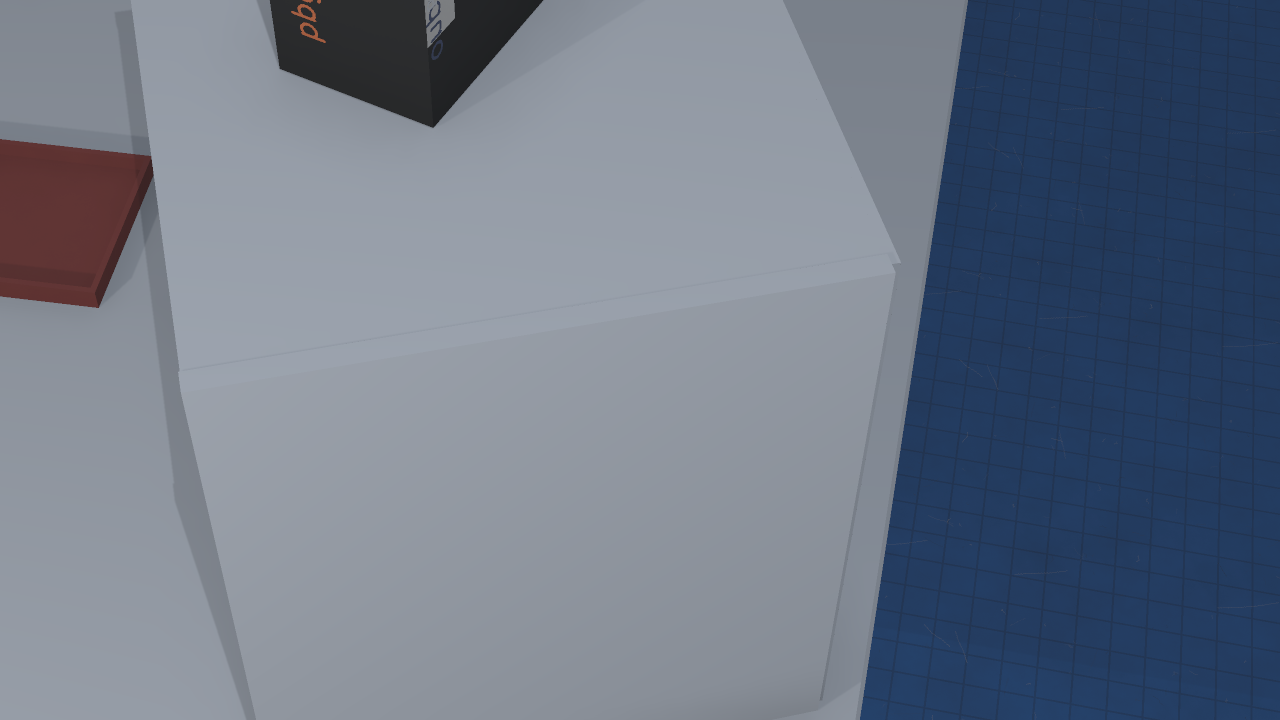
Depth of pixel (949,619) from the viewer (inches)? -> 67.8
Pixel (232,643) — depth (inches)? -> 36.0
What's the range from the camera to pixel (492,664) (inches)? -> 31.7
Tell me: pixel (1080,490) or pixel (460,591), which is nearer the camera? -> pixel (460,591)
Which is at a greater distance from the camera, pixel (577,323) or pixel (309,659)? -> pixel (309,659)
